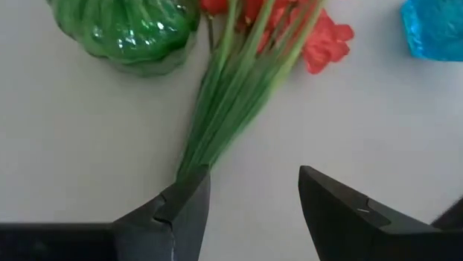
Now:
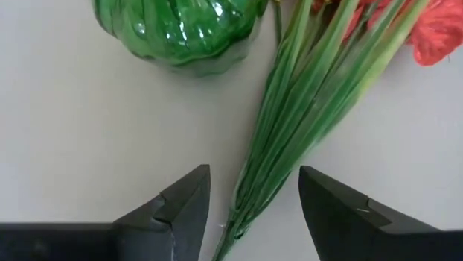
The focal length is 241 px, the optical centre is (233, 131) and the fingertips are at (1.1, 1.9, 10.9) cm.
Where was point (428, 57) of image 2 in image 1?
[314, 68]
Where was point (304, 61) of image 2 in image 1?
[229, 67]
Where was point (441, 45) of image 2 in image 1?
[321, 61]
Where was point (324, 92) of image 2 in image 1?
[243, 90]
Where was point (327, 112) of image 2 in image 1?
[246, 106]
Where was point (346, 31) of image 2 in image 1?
[258, 46]
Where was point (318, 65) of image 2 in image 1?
[239, 70]
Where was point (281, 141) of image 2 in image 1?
[211, 129]
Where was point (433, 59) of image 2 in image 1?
[317, 70]
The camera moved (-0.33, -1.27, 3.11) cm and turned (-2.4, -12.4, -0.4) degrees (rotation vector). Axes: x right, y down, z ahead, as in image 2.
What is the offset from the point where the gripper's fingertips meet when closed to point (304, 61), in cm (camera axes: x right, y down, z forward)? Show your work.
Same point in image 1: (229, 67)
Lens distortion: small
With the camera's turn undone = (229, 67) rotated by (2.4, 12.4, 0.4) degrees = (283, 55)
Shift in x = 283 - 304 = -21 px
Pixels from centre = 283 - 233 = 50 px
Depth = (focal length * move right - pixels from centre * move ahead) / shift = (241 * (-0.33) - 50 * 3.11) / (-21) = (-79.53 - 155.5) / (-21) = -235.03 / (-21) = 11.2 cm
Right of the camera = (x - centre x) * depth / focal length = (304 - 233) * 11.2 / 241 = 3.3 cm
Down from the camera = (y - centre y) * depth / focal length = (61 - 131) * 11.2 / 241 = -3.3 cm
Offset = (right, down, depth) - fingertips = (3.3, -3.3, 11.2) - (1.1, 1.9, 10.9) = (2.2, -5.2, 0.3) cm
If I closed now, would that point be between the fingertips? no
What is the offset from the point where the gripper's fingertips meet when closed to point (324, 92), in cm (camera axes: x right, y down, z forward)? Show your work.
Same point in image 1: (243, 90)
Lens distortion: small
With the camera's turn undone = (243, 90) rotated by (2.4, 12.4, 0.4) degrees = (297, 78)
Shift in x = 297 - 324 = -27 px
Pixels from centre = 297 - 233 = 64 px
Depth = (focal length * move right - pixels from centre * move ahead) / shift = (241 * (-0.33) - 64 * 3.11) / (-27) = (-79.53 - 199.04) / (-27) = -278.57 / (-27) = 10.3 cm
Right of the camera = (x - centre x) * depth / focal length = (324 - 233) * 10.3 / 241 = 3.9 cm
Down from the camera = (y - centre y) * depth / focal length = (92 - 131) * 10.3 / 241 = -1.7 cm
Offset = (right, down, depth) - fingertips = (3.9, -1.7, 10.3) - (1.1, 1.9, 10.9) = (2.8, -3.6, -0.6) cm
If I closed now, would that point be between the fingertips? no
